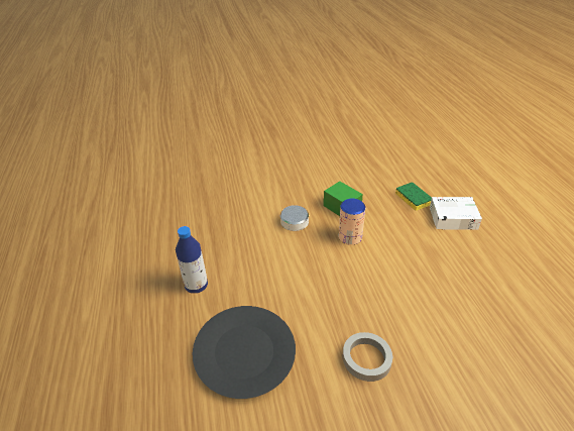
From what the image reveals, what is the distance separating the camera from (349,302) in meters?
1.152

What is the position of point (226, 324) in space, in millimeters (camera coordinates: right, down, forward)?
(-147, 263, 1095)

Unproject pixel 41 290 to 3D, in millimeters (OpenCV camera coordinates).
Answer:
(-670, 205, 1189)

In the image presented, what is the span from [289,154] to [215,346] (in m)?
0.808

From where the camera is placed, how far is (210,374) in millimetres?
995

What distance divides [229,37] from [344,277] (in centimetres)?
185.9

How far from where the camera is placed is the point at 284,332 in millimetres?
1073

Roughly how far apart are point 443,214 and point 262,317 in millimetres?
598

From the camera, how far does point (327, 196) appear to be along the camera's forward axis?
1.387m

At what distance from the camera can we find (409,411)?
3.123 feet

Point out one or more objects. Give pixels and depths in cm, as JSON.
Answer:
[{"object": "box", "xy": [338, 196], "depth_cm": 136.4}, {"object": "can", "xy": [294, 218], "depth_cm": 133.5}, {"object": "plate", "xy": [243, 352], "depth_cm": 104.4}]

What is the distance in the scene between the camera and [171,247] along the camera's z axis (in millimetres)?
1302

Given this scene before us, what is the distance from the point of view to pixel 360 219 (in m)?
1.237

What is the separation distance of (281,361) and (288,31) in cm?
209.2

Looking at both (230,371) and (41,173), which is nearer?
(230,371)

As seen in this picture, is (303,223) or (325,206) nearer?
(303,223)

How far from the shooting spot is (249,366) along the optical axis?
3.339 feet
